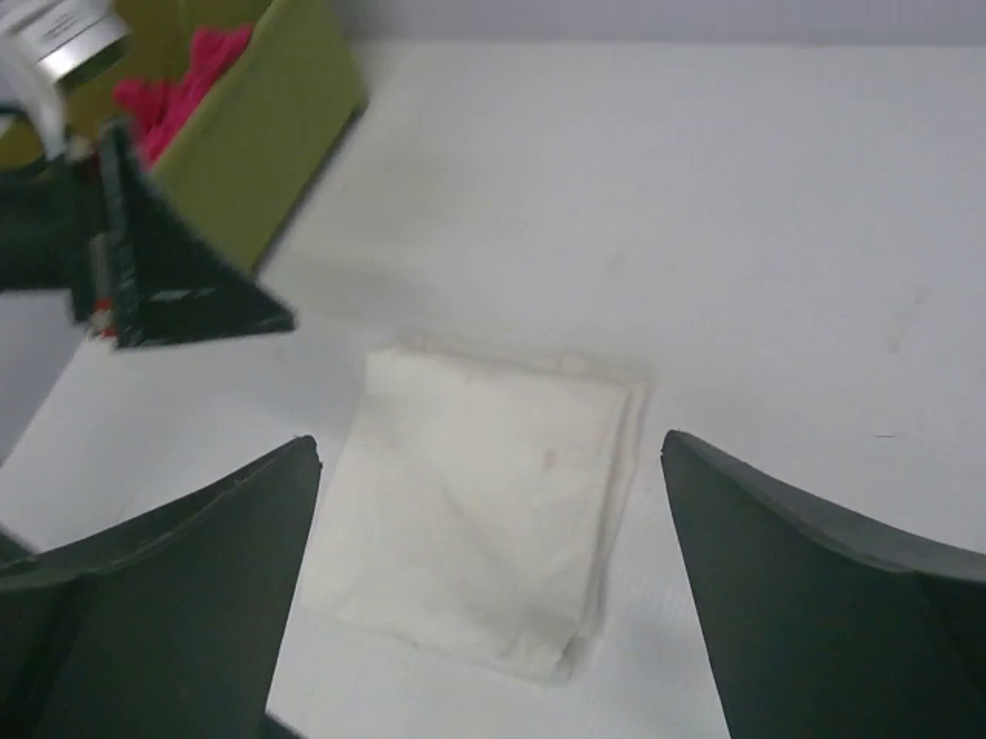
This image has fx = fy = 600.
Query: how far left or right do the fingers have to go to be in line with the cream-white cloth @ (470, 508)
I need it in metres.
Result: It comes to 0.017 meters left.
